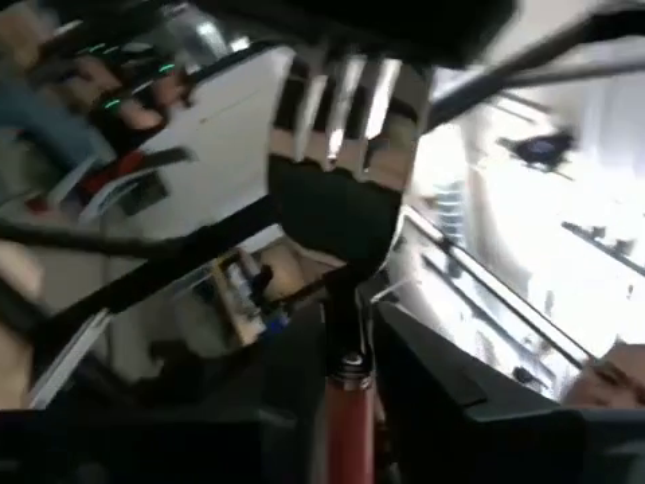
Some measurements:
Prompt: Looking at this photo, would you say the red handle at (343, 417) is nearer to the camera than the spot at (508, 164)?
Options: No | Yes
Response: Yes

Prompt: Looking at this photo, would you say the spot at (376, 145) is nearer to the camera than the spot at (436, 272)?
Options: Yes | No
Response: Yes

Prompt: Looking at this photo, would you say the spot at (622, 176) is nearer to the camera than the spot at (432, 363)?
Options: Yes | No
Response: No

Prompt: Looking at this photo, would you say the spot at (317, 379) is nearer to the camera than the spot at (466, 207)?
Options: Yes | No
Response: Yes

